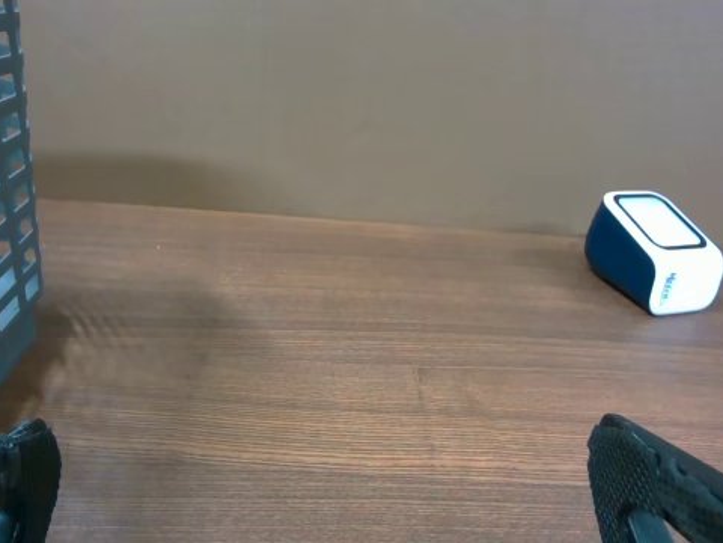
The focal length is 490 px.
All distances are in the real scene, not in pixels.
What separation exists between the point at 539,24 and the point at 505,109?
0.092 m

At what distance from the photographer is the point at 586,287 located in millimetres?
537

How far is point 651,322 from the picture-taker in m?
0.489

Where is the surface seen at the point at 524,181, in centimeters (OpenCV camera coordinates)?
(20.4, -11.2, 62.3)

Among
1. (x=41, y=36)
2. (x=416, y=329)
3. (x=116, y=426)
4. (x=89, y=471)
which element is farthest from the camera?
(x=41, y=36)

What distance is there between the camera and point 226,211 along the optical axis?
2.013ft

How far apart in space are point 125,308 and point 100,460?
0.537 ft

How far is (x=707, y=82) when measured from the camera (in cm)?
56.9

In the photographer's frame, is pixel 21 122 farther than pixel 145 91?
No

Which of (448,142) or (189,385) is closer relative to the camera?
(189,385)

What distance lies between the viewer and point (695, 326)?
1.604ft

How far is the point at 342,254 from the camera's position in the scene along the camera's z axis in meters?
0.546

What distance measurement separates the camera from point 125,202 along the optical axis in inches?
24.33

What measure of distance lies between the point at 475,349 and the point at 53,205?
52.0cm

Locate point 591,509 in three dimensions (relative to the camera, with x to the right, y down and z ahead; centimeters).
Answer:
(4.1, 4.2, 8.8)

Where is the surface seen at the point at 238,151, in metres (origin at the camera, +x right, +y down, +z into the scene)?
(-0.150, -0.146, 0.590)

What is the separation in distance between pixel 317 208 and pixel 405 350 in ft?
0.932

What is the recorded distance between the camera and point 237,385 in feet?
1.140

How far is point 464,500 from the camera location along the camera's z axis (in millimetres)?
289

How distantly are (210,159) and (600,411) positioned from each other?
0.490m

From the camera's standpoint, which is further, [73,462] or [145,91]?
[145,91]

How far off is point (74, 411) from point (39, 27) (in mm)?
443

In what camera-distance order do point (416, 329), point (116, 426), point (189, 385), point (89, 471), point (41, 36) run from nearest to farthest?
point (89, 471) < point (116, 426) < point (189, 385) < point (416, 329) < point (41, 36)
